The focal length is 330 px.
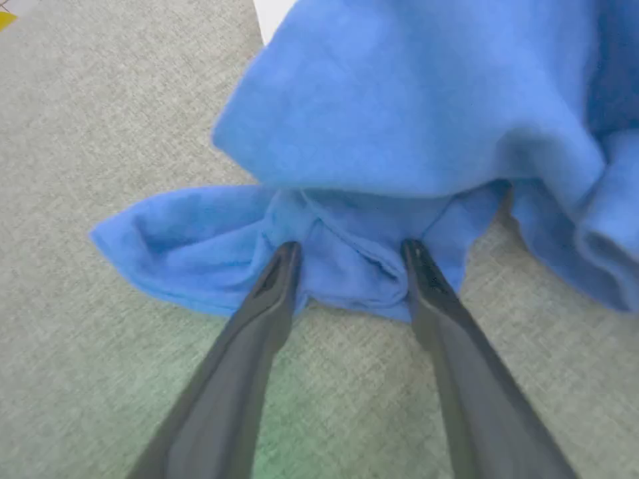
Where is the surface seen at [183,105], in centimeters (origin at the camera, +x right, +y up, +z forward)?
(-6.2, 6.2, 15.0)

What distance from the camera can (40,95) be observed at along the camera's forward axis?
170 millimetres

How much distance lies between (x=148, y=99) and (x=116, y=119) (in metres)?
0.018

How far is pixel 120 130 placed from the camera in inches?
6.06

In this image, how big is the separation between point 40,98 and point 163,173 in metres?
0.095

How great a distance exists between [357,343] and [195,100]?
0.127m

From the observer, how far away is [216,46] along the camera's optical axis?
155 mm

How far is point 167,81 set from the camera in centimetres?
15.6

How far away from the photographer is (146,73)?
0.160 meters

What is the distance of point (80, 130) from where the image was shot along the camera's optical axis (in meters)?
0.159

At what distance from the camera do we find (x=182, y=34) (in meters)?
0.162

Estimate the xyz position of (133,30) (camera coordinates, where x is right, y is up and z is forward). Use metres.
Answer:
(-0.098, 0.110, 0.169)

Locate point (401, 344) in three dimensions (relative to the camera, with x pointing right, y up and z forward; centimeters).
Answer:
(2.5, -3.2, 10.0)

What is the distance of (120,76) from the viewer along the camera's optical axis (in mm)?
163

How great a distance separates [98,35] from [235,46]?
84 mm

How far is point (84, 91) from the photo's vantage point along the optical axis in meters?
0.165
